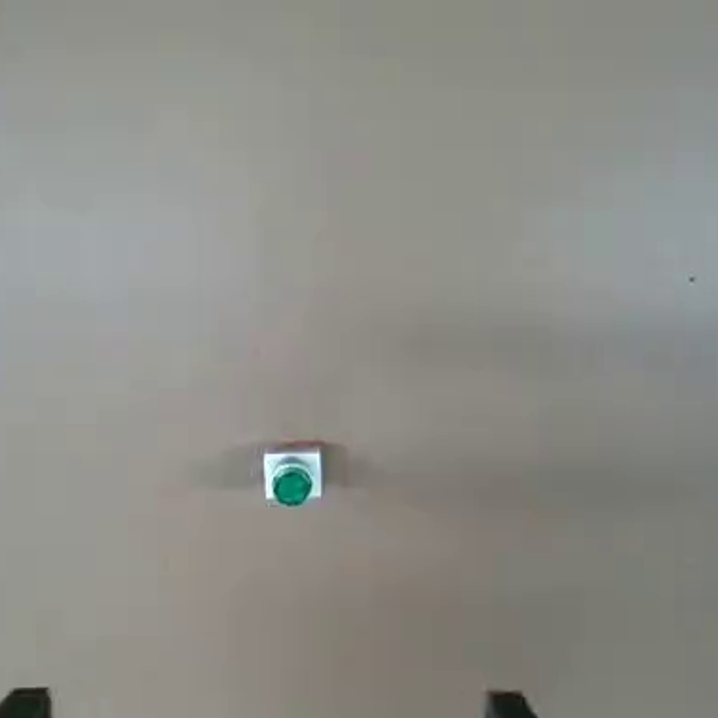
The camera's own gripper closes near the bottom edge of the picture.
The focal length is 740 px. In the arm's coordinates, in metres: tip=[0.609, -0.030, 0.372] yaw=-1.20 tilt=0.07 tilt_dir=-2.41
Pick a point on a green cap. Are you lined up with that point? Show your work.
Green cap: pixel (295, 483)
Where the gripper would land: (296, 433)
Offset right in the picture ≈ 0.000 m
Offset up in the picture ≈ -0.022 m
Picture right, in the arm's axes = (cos(yaw), sin(yaw)) = (cos(-1.20), sin(-1.20)) = (0.362, -0.932)
Picture up, in the arm's axes = (-sin(yaw), cos(yaw)) = (0.932, 0.362)
Move = offset right × picture right + offset up × picture up = 0.000 × (0.362, -0.932) + (-0.022) × (0.932, 0.362) = (-0.021, -0.008) m
Target = tip + move = (0.609, -0.030) + (-0.021, -0.008) = (0.588, -0.038) m
Length of the move = √((-0.021)² + (-0.008)²) = 0.022 m
Lined up (within 0.02 m)? 0.022 ≥ 0.02, so no
